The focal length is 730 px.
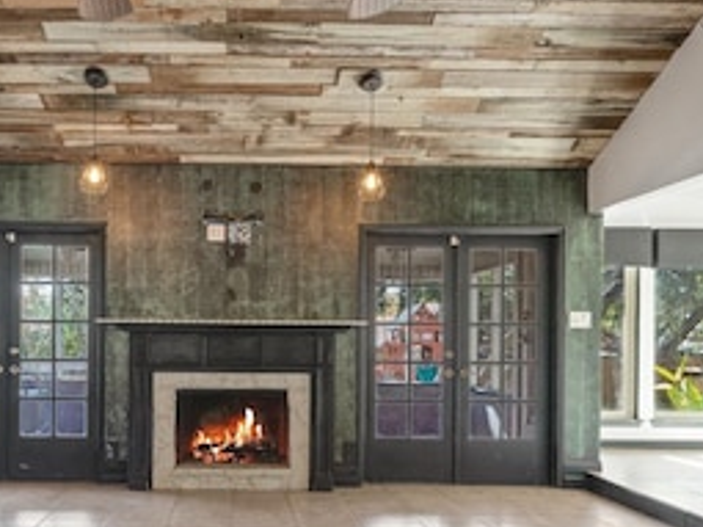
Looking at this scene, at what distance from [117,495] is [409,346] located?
2.82m

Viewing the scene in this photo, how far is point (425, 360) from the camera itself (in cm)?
657

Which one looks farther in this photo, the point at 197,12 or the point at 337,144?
the point at 337,144

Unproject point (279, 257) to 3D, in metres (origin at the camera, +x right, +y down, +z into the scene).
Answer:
(-0.67, -0.03, 6.34)

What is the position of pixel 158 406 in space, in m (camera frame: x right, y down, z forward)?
(-1.63, 1.20, 5.77)

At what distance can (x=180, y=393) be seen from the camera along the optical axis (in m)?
5.91

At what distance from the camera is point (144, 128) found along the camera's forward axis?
576cm

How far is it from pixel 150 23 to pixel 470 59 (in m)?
2.20

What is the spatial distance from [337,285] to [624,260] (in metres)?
3.60

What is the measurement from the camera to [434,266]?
21.9ft

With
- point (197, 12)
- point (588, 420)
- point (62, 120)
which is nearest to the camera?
point (197, 12)

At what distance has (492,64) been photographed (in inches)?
214

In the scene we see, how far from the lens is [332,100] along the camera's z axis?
564 centimetres

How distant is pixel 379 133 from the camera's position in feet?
19.9

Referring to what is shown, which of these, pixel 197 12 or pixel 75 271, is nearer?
pixel 197 12

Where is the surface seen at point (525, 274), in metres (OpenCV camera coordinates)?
(1.47, 0.14, 6.82)

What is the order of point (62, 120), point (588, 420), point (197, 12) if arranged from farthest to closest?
point (588, 420)
point (62, 120)
point (197, 12)

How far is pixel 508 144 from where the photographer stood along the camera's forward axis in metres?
6.37

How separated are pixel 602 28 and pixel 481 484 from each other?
370cm

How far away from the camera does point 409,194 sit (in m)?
6.56

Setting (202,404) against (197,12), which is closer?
(197,12)

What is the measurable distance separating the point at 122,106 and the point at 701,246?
628 centimetres

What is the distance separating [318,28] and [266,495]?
3493mm
